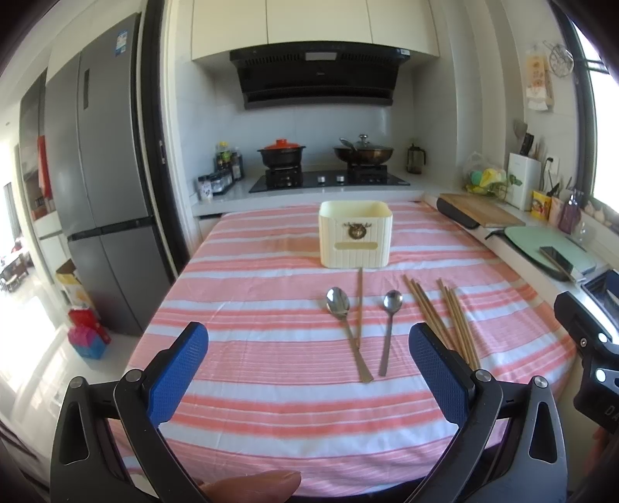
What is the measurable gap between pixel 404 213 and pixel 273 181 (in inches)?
25.03

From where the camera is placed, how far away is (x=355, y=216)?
597mm

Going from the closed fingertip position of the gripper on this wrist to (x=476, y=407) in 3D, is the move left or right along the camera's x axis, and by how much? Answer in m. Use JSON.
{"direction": "right", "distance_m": 0.054}

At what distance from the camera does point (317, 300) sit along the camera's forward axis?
1.472 feet

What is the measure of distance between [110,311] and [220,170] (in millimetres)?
1178

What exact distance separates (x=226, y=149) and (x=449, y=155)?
1.25 meters

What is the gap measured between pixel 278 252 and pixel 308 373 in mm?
368

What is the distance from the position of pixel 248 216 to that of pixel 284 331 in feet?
2.01

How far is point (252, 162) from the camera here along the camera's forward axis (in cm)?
138.3

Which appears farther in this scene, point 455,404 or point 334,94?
point 334,94

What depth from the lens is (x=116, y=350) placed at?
113.1 centimetres

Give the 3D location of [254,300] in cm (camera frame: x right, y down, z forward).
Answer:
(-10.3, 8.8, 45.6)

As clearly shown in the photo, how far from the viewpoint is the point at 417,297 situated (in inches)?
16.81

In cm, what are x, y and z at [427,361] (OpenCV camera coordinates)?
(5.1, 4.5, 8.6)

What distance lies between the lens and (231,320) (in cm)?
40.8

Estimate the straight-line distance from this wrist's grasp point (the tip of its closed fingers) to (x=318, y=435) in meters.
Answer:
0.20

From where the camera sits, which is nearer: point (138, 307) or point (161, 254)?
point (161, 254)

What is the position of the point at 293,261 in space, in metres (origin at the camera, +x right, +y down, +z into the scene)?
(-0.034, 0.014, 0.578)

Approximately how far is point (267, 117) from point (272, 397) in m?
1.44

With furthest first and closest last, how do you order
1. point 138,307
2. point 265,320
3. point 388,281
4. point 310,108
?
1. point 310,108
2. point 138,307
3. point 388,281
4. point 265,320

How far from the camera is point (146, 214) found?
0.87 metres

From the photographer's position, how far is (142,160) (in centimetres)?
75.2

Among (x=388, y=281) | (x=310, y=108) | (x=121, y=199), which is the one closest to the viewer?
(x=388, y=281)

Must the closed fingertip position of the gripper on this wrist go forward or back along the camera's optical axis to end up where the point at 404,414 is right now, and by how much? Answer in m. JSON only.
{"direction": "forward", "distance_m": 0.099}

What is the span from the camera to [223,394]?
27.2cm

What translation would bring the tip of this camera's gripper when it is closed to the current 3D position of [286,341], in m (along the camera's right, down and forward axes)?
(-0.032, 0.101, 0.232)

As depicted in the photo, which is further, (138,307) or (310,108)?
(310,108)
